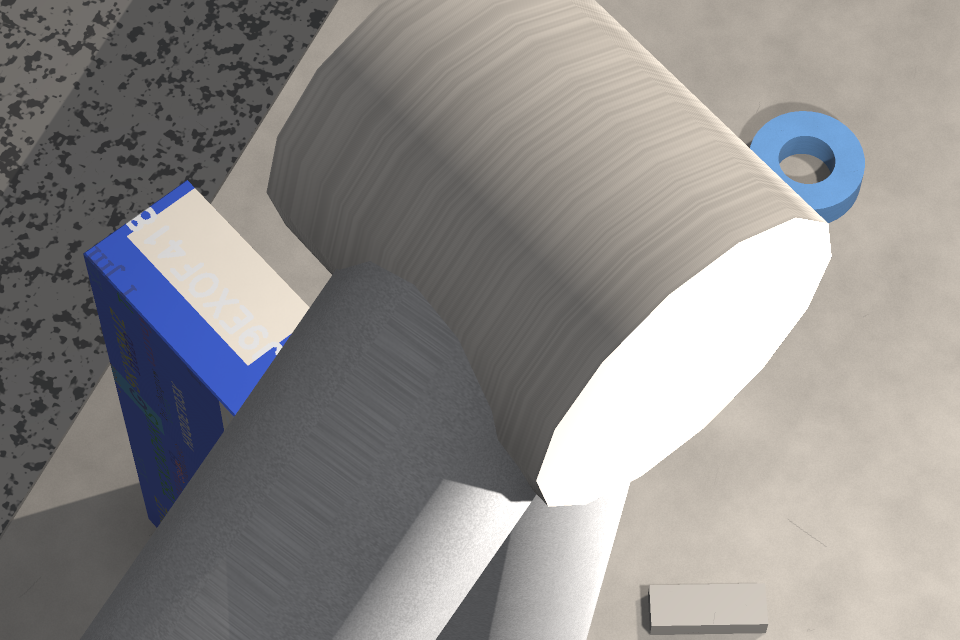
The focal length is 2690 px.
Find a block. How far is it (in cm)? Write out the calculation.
Position in the image: (707, 609)
Edge pixels: (649, 610), (766, 608)
Apparent size = sqrt((766 - 649)^2 + (610 - 608)^2) = 117 px
True size: about 6.0 cm
Distance from the camera = focal length * true size / apparent size = 2690 * 6.0 / 117 = 137.9 cm
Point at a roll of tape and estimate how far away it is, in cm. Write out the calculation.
Position in the image: (821, 145)
Edge pixels: (777, 117), (857, 194)
Apparent size = sqrt((857 - 777)^2 + (194 - 117)^2) = 111 px
True size: about 6.5 cm
Distance from the camera = focal length * true size / apparent size = 2690 * 6.5 / 111 = 157.5 cm
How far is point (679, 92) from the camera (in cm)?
72.6
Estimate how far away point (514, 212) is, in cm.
69.0
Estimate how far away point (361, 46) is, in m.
0.713
